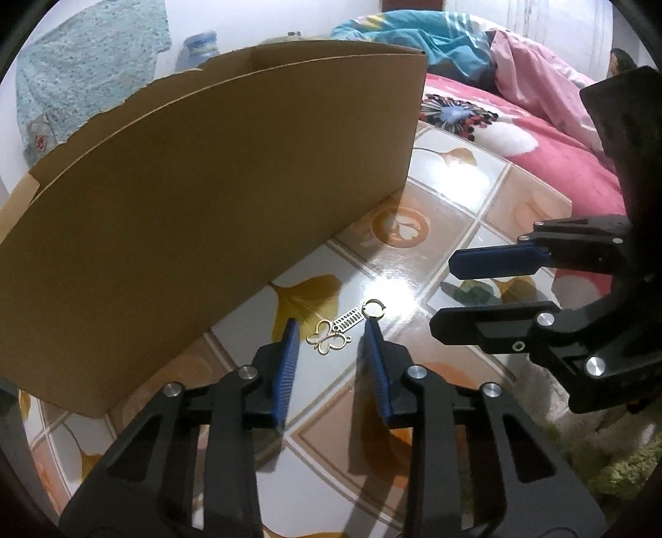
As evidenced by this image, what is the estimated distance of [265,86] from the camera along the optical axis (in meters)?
0.07

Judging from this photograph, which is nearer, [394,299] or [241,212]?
[241,212]

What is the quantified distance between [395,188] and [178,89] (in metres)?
0.24

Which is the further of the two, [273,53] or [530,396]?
[273,53]

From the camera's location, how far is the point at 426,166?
0.692 feet

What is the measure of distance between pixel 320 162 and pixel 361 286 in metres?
0.07

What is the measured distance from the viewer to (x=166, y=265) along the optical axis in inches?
3.28

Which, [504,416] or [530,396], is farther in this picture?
[530,396]

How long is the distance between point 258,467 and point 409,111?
0.22 meters

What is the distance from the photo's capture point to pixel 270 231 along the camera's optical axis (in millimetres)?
120

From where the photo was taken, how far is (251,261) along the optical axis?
0.401 feet

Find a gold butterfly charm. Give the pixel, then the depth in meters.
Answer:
[328, 339], 0.127 meters

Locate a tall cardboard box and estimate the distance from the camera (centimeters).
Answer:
[206, 186], 7.8 centimeters

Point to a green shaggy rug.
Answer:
(612, 475)

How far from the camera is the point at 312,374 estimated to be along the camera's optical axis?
11.6 centimetres

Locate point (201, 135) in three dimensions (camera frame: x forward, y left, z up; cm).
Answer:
(6.3, 4.1, 3.9)

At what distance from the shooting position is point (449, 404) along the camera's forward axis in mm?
60

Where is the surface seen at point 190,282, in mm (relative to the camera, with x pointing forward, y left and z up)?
(99, 62, -9)

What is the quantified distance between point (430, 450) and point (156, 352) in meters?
0.13

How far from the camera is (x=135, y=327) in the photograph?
0.08 m
